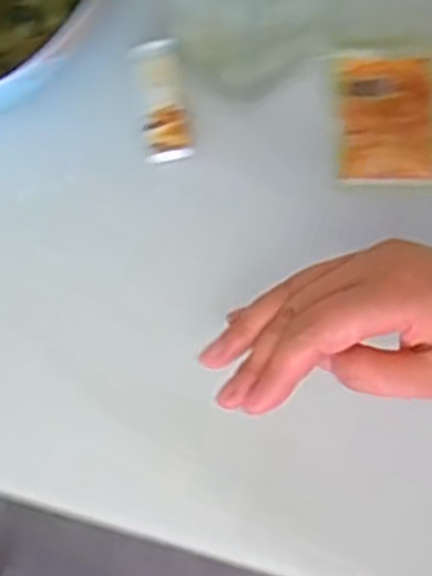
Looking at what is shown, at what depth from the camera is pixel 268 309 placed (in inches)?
14.95

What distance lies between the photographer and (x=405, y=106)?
510mm

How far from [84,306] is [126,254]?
0.041 meters

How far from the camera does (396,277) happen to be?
0.347 m

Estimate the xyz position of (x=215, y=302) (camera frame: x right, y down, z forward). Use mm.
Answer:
(0, 9, 511)

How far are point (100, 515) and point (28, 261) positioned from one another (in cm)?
15.7

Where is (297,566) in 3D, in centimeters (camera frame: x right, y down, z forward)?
(4.3, 14.7, 45.4)

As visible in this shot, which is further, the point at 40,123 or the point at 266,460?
the point at 40,123

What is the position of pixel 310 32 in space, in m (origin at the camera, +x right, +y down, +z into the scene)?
(0.058, -0.157, 0.519)

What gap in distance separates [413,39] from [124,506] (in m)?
0.330

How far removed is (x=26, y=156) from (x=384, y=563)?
316mm

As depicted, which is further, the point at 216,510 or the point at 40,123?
the point at 40,123

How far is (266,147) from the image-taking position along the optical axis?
1.710 feet

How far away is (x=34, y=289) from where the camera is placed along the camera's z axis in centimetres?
51.3

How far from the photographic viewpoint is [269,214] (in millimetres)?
523

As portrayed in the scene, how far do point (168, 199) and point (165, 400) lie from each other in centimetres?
12.2

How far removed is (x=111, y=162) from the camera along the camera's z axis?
1.728 ft

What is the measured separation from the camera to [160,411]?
492mm

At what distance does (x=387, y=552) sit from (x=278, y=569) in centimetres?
5.9

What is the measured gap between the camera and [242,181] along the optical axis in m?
0.523
